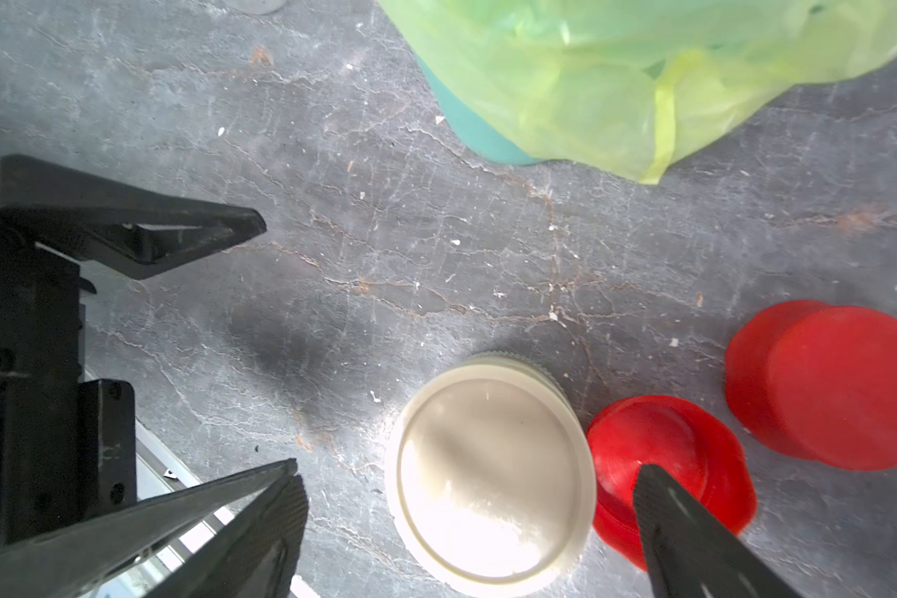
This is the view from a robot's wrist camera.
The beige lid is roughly 0.076 m across.
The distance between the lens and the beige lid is 0.130 m.
